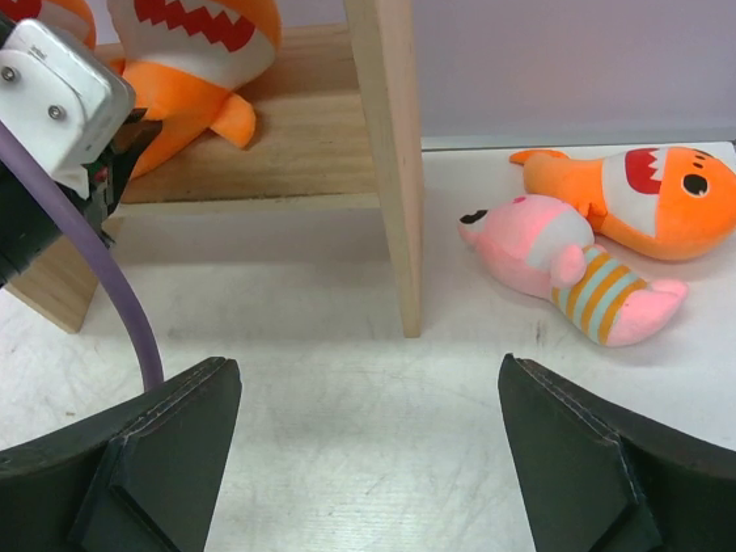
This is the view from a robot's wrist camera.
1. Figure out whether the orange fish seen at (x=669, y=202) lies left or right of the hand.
right
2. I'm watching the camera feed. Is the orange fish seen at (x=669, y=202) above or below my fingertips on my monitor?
above
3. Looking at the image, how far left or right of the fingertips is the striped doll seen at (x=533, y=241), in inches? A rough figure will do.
6 right
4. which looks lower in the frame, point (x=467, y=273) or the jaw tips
the jaw tips
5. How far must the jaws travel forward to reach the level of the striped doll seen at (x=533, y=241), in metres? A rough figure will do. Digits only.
0.25
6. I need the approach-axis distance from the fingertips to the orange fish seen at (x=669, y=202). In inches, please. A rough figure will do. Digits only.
11
